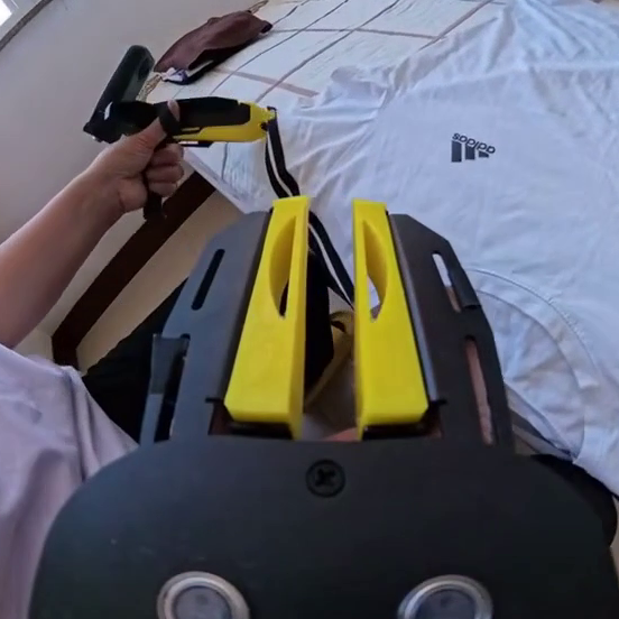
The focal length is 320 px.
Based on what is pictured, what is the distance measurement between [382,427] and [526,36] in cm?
51.7

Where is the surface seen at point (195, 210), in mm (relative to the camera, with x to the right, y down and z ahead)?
(-575, -473, 1466)

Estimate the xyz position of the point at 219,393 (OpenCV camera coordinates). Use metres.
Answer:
(-0.020, 0.019, 0.068)

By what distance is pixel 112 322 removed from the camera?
4.772ft

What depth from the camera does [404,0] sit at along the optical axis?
16.85 inches

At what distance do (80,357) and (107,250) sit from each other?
60.9cm

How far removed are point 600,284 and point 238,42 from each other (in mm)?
853

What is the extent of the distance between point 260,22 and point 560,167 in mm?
802

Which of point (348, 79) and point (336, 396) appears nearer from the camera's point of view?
point (348, 79)

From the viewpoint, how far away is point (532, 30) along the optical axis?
0.259 metres

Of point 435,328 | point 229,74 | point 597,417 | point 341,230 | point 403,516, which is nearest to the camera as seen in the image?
point 403,516

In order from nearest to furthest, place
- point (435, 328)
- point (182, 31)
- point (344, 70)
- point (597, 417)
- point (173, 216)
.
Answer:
point (435, 328) → point (597, 417) → point (344, 70) → point (182, 31) → point (173, 216)

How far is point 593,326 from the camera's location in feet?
0.530

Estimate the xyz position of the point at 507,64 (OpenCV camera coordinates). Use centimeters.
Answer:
(23.1, -27.6, 24.6)

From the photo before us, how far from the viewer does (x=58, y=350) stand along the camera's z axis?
138.6 cm

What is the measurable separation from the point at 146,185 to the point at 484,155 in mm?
336

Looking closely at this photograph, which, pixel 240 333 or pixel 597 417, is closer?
pixel 240 333

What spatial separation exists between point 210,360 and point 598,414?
0.811 ft

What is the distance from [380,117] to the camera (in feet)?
0.978

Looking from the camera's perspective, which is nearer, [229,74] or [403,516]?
[403,516]

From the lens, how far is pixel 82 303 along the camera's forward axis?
142.6cm

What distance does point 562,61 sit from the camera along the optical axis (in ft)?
0.721

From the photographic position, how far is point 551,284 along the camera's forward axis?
0.183m
